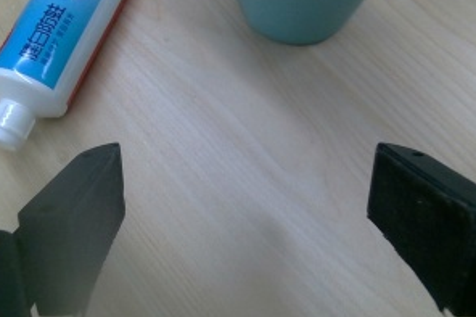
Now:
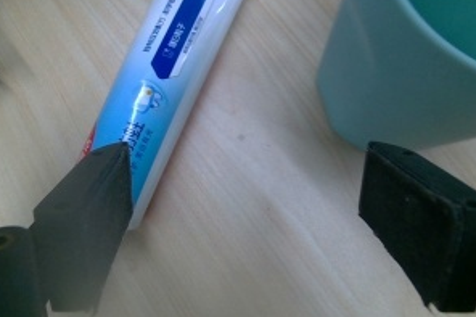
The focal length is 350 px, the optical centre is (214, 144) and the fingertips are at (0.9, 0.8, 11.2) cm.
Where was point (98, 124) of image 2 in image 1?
[21, 17]
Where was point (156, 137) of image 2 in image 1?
[78, 21]
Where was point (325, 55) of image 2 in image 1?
out of view
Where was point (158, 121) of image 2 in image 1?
[79, 8]
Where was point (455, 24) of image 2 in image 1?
out of view
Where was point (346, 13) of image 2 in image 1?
out of view
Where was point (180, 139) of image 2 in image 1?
[107, 37]
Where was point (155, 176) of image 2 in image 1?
[79, 61]
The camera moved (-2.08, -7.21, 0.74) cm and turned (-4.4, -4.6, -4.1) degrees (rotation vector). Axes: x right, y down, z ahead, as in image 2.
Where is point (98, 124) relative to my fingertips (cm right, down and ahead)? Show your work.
Same point in image 1: (21, 17)
Lens distortion: small
Without the rotation = (21, 17) rotated by (4.4, 4.6, 4.1) degrees = (61, -21)
Parallax in y = -21 − 124 = -145 px
Pixels from centre = -21 − 144 = -165 px
Depth = (focal length × move down − pixels from centre × move ahead) ÷ parallax = (350 × (-7.21) − (-165) × 0.74) ÷ (-145) = (-2523.5 − (-122.1)) ÷ (-145) = -2401.4 ÷ (-145) = 16.6 cm
Right of the camera = (x − centre x) × depth ÷ focal length = (98 − 214) × 16.6 ÷ 350 = -5.5 cm
Down from the camera = (y − centre y) × depth ÷ focal length = (124 − 144) × 16.6 ÷ 350 = -0.9 cm
Offset = (right, down, depth) − fingertips = (-5.5, -0.9, 16.6) − (0.9, 0.8, 11.2) = (-6.4, -1.7, 5.4) cm
Between the fingers? no
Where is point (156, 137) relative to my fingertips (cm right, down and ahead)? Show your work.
Same point in image 1: (78, 21)
Lens distortion: small
Without the rotation = (78, 21) rotated by (4.4, 4.6, 4.1) degrees = (116, -15)
Parallax in y = -15 − 137 = -152 px
Pixels from centre = -15 − 144 = -159 px
Depth = (focal length × move down − pixels from centre × move ahead) ÷ parallax = (350 × (-7.21) − (-159) × 0.74) ÷ (-152) = (-2523.5 − (-117.66)) ÷ (-152) = -2405.84 ÷ (-152) = 15.8 cm
Right of the camera = (x − centre x) × depth ÷ focal length = (156 − 214) × 15.8 ÷ 350 = -2.6 cm
Down from the camera = (y − centre y) × depth ÷ focal length = (137 − 144) × 15.8 ÷ 350 = -0.3 cm
Offset = (right, down, depth) − fingertips = (-2.6, -0.3, 15.8) − (0.9, 0.8, 11.2) = (-3.5, -1.1, 4.6) cm
Between the fingers? no
